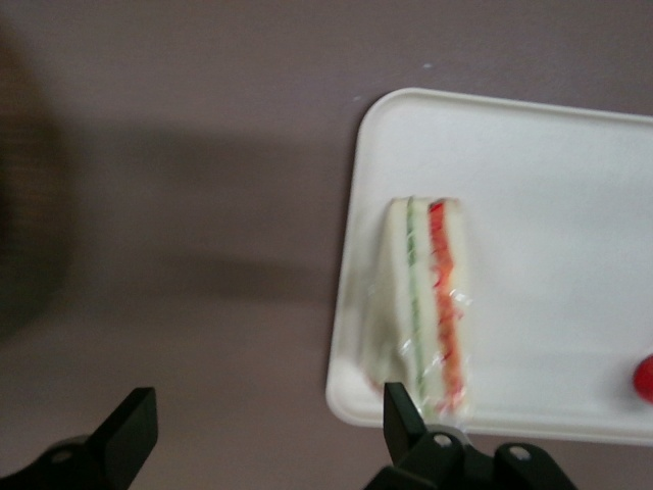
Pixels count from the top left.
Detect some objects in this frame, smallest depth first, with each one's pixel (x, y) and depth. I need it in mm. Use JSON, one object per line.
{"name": "brown round object", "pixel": [37, 221], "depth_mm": 287}
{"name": "white tray", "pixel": [557, 201], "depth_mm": 292}

